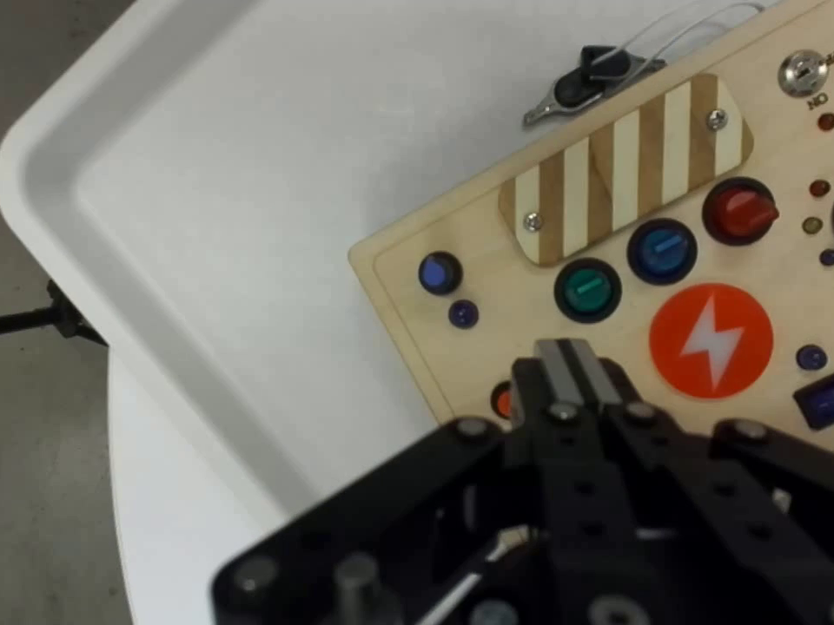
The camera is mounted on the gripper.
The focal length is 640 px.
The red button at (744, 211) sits 20 cm from the camera.
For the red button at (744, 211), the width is 2 cm.
